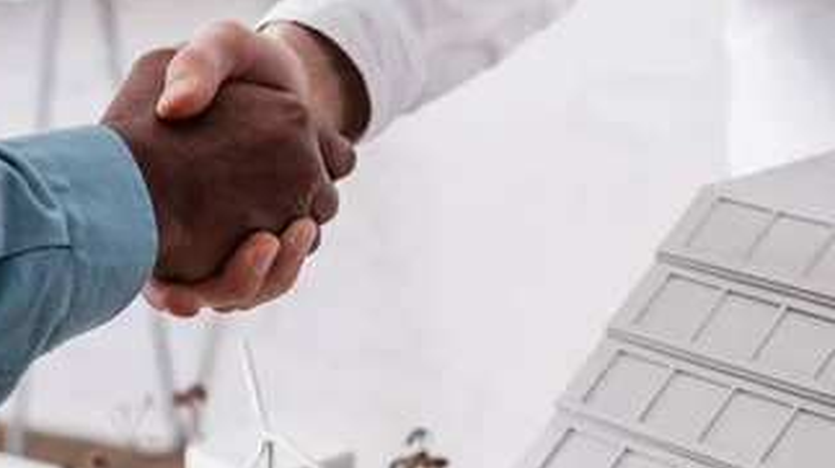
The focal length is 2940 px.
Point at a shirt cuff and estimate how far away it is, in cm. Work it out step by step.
Pixel: (94, 218)
Edge pixels: (73, 127), (117, 314)
Apparent size = sqrt((117 - 73)**2 + (314 - 127)**2) = 192 px
Physical size ~ 7.3 cm
Depth = focal length * physical size / apparent size = 2940 * 7.3 / 192 = 111.8 cm
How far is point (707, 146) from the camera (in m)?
2.053
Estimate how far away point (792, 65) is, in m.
1.404
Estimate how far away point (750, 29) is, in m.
1.422
